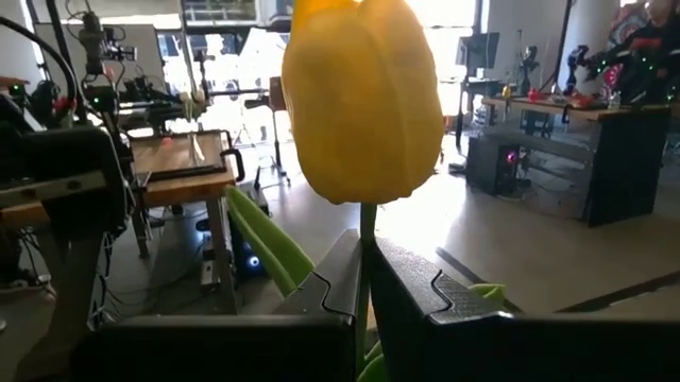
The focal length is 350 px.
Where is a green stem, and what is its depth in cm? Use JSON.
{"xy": [369, 208], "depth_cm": 9.2}
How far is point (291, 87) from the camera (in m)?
0.083
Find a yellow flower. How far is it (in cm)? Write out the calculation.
Pixel: (357, 77)
Edges: (288, 109), (435, 87)
Span in the image = √((435 - 288)² + (109 - 87)²) = 149 px
Real span ≈ 3.5 cm
Distance = focal length · real span / span in the image = 350 · 3.5 / 149 = 8.2 cm
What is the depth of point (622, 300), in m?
1.809
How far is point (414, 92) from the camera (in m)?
0.079
